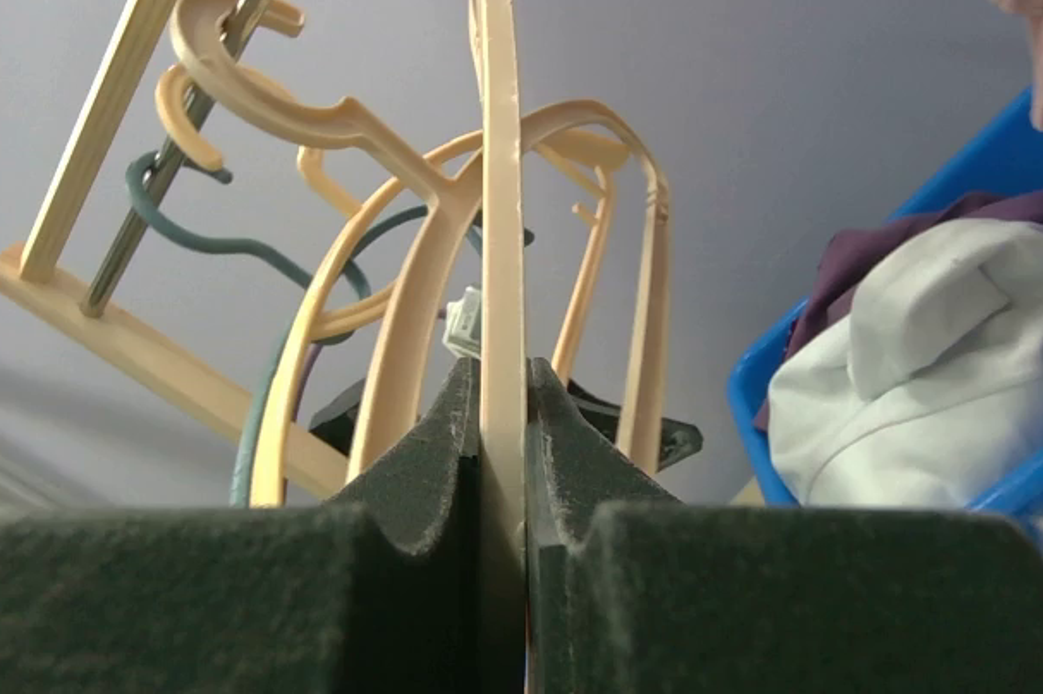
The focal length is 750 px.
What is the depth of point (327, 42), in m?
0.708
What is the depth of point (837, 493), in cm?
46.2
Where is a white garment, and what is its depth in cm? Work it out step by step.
Location: (995, 337)
Edge pixels: (873, 268), (1018, 464)
Size in the image = sqrt((1018 - 873)^2 + (464 - 268)^2) = 244 px
Actual size: about 13.2 cm
Depth = focal length * actual size / size in the image = 750 * 13.2 / 244 = 40.6 cm
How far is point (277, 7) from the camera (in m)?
0.278
